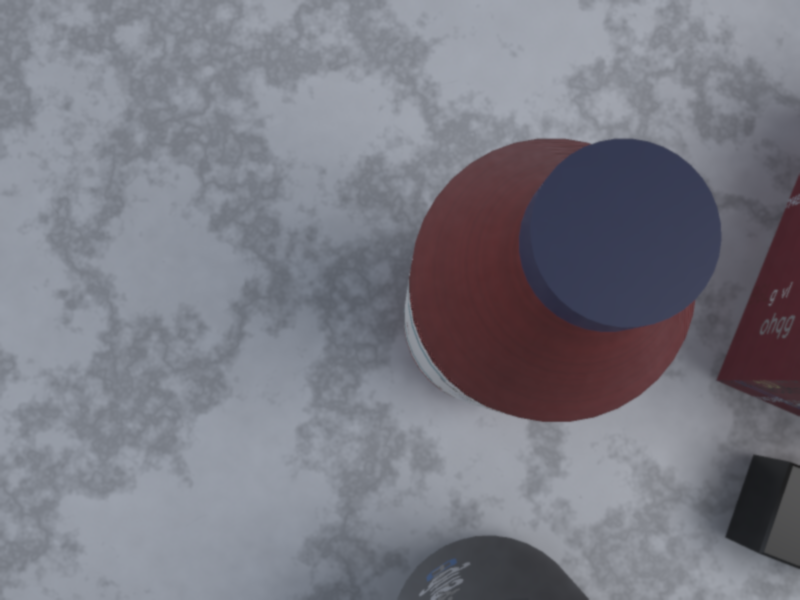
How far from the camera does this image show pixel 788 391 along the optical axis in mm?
297

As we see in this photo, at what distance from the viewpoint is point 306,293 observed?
1.129 ft

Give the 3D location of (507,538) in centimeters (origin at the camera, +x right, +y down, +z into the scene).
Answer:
(4.0, 8.9, 32.9)

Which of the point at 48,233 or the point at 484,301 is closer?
the point at 484,301

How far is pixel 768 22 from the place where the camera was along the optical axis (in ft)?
1.166

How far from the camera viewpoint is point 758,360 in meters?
0.309

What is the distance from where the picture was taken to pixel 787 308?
0.996 ft

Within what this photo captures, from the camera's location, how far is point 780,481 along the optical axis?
1.012 feet

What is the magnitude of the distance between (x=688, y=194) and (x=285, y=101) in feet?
0.785

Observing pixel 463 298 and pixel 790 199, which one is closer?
pixel 463 298

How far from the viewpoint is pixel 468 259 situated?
0.582 ft

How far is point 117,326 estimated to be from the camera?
0.343m

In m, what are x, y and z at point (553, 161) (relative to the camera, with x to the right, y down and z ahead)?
(0.031, -0.028, 0.180)

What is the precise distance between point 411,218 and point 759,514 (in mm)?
168

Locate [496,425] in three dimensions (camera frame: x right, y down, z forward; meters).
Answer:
(0.037, 0.048, 0.340)

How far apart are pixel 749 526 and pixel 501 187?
20.4 cm

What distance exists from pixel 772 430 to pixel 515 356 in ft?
0.680

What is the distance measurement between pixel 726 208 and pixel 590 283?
9.27 inches

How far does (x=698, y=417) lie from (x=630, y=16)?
0.162m

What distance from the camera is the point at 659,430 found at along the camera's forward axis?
34.0 cm
